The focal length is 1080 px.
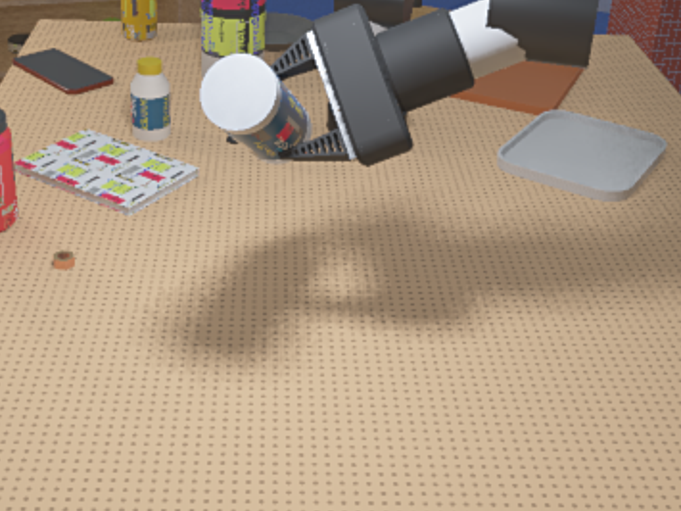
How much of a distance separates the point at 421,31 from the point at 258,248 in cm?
33.4

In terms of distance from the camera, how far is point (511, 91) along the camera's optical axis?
149.2 cm

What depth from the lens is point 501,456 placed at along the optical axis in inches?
33.72

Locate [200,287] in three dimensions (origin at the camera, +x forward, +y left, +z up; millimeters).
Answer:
(1034, 134, -30)

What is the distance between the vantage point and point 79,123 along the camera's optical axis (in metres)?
1.335

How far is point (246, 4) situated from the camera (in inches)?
55.41

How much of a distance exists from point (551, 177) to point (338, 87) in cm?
44.9

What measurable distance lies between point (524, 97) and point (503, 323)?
1.811 feet

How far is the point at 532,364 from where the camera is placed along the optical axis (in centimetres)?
96.0

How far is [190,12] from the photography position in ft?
9.189

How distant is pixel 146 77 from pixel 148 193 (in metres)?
0.176

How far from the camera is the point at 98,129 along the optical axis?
132.4cm

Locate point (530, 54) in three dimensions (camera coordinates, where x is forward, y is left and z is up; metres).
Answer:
(0.862, -0.153, 0.161)

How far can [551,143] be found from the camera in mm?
1351
